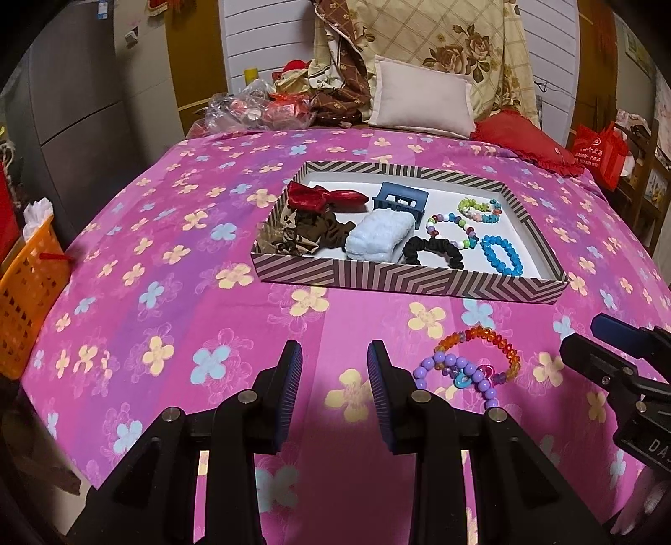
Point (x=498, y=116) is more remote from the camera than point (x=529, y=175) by 198 millimetres.
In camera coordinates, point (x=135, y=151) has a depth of 934 millimetres.
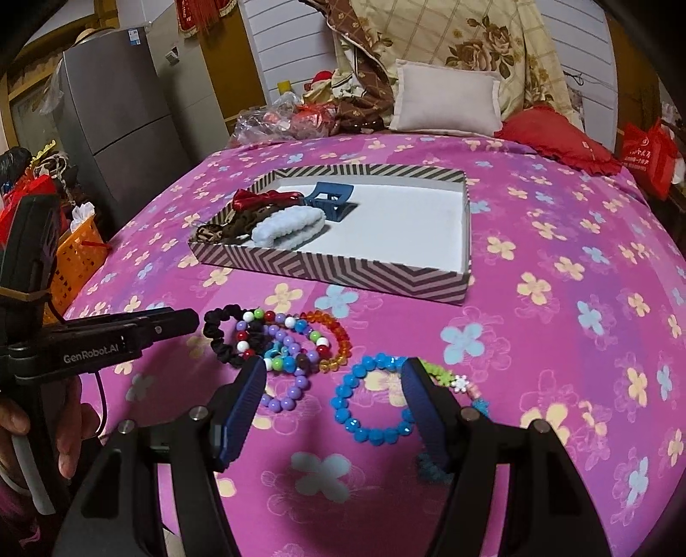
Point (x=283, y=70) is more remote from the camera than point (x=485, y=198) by 624 millimetres.
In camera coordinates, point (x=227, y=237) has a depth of 328 millimetres.
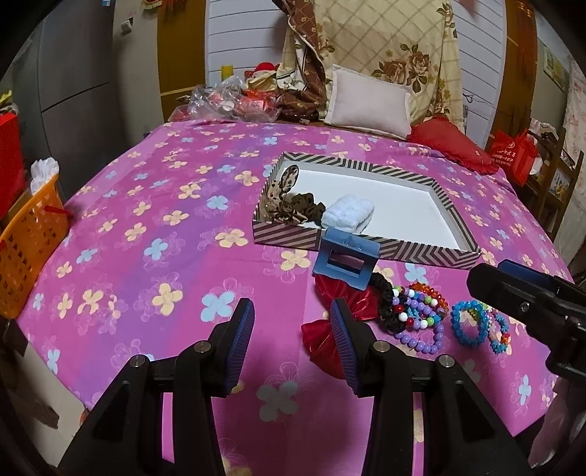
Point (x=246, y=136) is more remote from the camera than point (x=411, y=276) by 350 millimetres.
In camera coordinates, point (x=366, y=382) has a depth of 65 millimetres.
